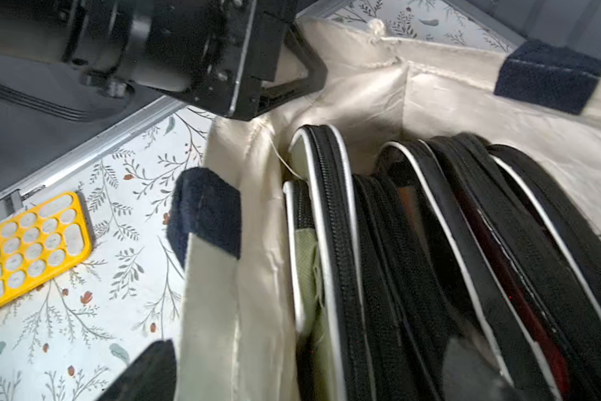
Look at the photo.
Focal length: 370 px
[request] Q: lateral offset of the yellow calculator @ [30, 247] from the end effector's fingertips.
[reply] Left 30.0 centimeters
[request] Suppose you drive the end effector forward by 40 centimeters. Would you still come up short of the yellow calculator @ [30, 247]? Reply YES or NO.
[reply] NO
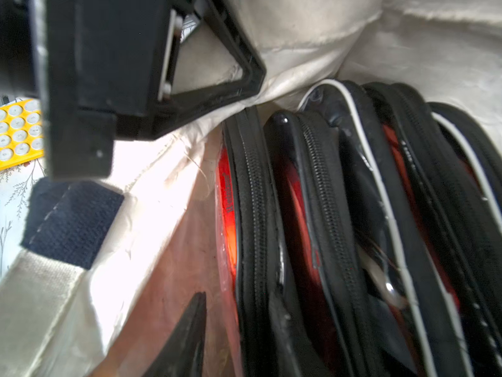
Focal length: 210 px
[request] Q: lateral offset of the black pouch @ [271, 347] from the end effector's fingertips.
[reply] Right 1.2 centimeters
